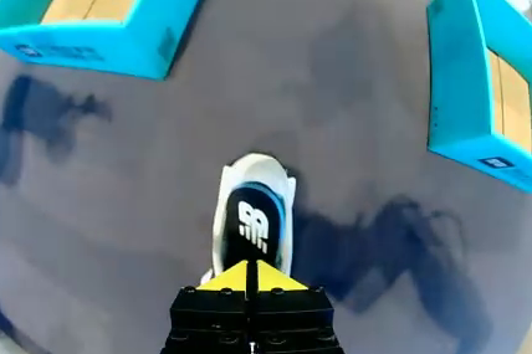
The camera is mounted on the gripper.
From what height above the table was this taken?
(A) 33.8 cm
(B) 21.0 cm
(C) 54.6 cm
(A) 33.8 cm
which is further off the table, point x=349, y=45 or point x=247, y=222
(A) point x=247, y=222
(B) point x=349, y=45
(A) point x=247, y=222
